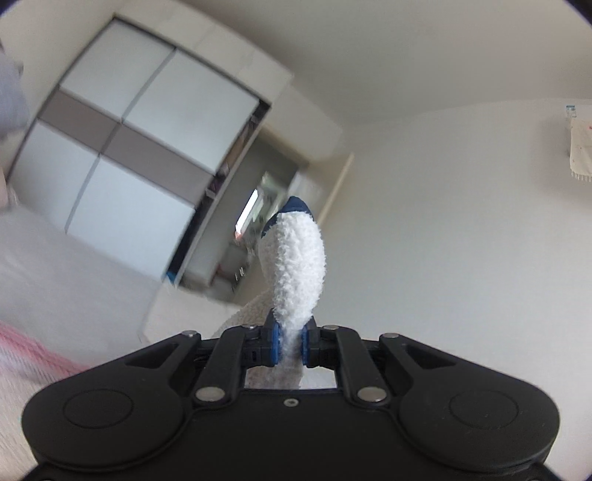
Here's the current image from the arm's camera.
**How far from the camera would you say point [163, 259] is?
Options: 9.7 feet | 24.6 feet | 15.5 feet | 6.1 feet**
6.1 feet

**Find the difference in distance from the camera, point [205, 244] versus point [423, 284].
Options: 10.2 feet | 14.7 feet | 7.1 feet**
7.1 feet

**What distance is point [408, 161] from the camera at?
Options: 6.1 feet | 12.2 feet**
6.1 feet

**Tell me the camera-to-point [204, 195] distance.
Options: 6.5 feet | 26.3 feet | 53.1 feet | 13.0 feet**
6.5 feet

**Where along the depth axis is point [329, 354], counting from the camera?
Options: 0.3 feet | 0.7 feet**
0.3 feet

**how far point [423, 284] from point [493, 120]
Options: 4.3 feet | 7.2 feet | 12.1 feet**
4.3 feet

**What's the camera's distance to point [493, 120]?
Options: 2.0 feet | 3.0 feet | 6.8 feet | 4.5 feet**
4.5 feet

